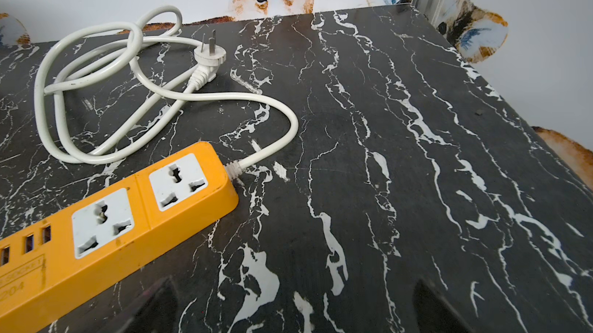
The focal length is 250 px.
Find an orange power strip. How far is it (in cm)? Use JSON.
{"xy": [34, 275], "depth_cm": 13.9}
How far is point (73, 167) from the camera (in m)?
0.224
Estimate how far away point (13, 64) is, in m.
0.332
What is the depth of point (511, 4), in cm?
29.5
